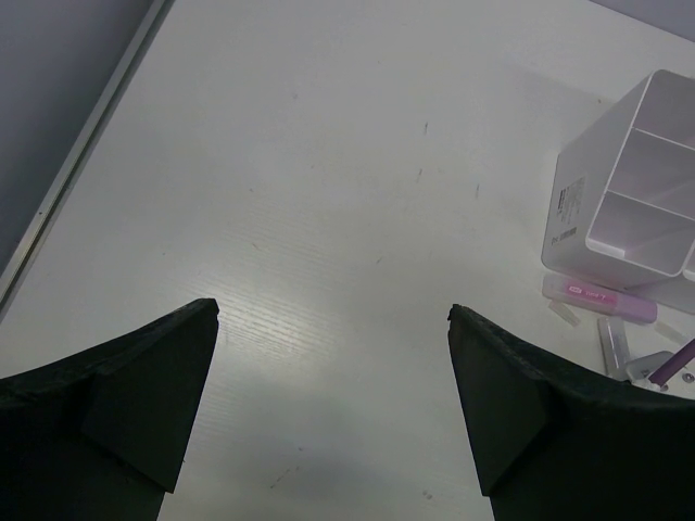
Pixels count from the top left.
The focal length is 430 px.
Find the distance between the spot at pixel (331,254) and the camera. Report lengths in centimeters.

40.8 centimeters

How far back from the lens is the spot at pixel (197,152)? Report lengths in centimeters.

41.2 centimeters

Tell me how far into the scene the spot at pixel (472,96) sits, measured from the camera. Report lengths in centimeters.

47.4 centimeters

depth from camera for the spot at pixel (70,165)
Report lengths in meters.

0.400 meters

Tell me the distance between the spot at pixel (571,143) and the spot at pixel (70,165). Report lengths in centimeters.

50.4 centimeters

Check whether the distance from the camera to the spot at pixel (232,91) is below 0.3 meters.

no

